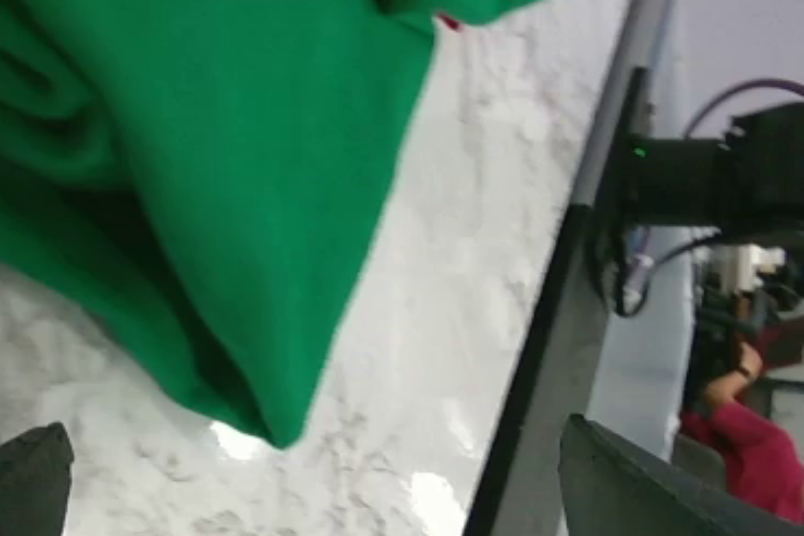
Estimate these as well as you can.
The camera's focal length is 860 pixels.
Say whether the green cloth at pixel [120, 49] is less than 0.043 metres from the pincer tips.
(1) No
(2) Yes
1
